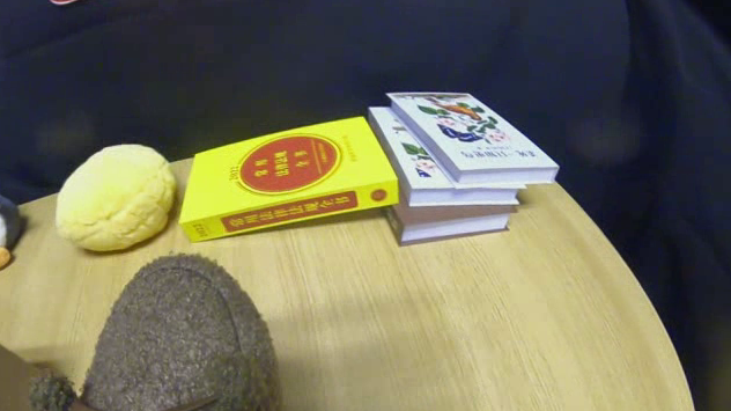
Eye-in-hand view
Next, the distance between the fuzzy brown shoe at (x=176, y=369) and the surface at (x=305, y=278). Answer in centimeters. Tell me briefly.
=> Approximately 29.7 cm.
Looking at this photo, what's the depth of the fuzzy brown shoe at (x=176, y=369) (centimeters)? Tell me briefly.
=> Estimated at 10.8 cm.
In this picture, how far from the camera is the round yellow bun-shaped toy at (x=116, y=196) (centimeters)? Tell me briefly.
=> About 37.6 cm.
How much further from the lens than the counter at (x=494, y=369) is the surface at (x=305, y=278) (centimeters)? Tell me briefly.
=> 8.3 cm.
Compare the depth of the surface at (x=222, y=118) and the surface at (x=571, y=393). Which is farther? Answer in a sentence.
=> The farther one is the surface at (x=222, y=118).
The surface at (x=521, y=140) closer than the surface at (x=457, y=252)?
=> no
